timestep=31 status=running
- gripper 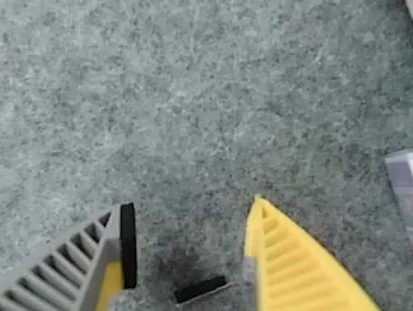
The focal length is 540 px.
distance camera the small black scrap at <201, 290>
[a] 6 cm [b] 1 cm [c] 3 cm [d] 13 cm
d
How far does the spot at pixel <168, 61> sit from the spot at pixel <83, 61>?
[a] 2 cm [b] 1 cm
a
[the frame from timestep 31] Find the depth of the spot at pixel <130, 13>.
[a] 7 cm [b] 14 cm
b
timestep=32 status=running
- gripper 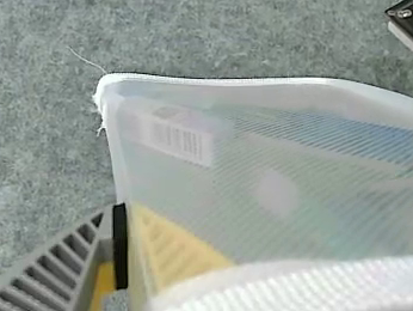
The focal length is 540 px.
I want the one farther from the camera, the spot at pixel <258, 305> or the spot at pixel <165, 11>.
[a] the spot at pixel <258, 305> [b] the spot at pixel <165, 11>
b
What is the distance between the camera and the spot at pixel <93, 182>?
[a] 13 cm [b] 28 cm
b
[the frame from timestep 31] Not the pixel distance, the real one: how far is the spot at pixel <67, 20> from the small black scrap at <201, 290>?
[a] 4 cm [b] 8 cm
b
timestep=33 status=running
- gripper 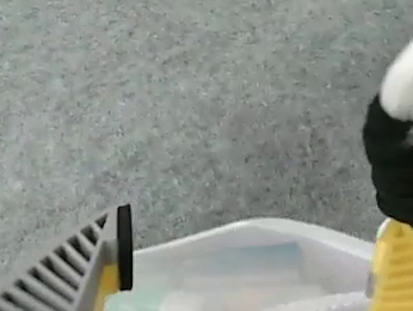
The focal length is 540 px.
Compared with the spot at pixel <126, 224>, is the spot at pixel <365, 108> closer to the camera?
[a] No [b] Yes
a
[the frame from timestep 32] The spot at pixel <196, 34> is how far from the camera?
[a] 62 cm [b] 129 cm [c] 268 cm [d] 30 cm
d
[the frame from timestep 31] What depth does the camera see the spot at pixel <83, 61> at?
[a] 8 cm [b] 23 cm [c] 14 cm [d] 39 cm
c
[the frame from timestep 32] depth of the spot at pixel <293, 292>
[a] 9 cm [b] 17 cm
a
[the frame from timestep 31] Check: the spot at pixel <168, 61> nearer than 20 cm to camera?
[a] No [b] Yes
b
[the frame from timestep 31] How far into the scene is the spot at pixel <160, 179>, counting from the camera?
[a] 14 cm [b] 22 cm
a
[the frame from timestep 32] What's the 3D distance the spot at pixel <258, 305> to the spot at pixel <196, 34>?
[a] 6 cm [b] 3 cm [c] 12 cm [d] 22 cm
d
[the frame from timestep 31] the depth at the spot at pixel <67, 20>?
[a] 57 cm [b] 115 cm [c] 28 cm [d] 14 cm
d
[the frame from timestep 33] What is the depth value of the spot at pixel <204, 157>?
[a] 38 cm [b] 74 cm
a
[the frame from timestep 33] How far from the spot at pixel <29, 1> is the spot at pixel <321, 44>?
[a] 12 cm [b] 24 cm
b
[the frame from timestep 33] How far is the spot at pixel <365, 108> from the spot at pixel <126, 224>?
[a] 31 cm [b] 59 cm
a
